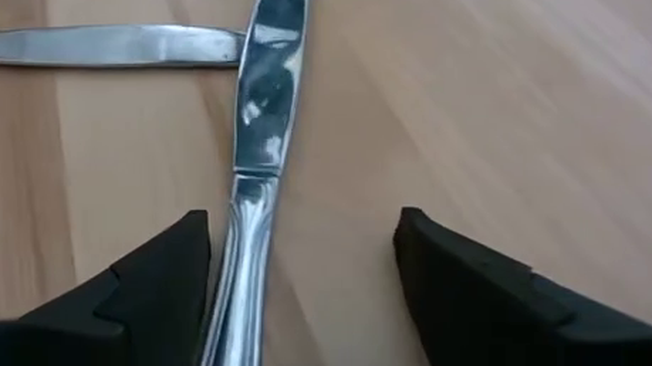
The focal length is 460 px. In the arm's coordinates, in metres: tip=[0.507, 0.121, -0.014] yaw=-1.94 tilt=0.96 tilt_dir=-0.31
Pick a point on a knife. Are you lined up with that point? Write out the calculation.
Knife: pixel (264, 104)
Where the gripper would land if it went straight down: (307, 227)
Gap right in the picture ≈ -0.010 m
Gap up in the picture ≈ 0.031 m
Picture right, in the arm's axes = (cos(yaw), sin(yaw)) = (cos(-1.94), sin(-1.94)) = (-0.361, -0.933)
Picture up, in the arm's axes = (-sin(yaw), cos(yaw)) = (0.933, -0.361)
Move = gap right × picture right + gap up × picture up = -0.010 × (-0.361, -0.933) + 0.031 × (0.933, -0.361) = (0.033, -0.002) m
New position = tip + move = (0.507, 0.121) + (0.033, -0.002) = (0.540, 0.119) m
Distance to move = √(0.033² + (-0.002)²) = 0.033 m
Lined up (within 0.02 m)? 0.033 ≥ 0.02, so no
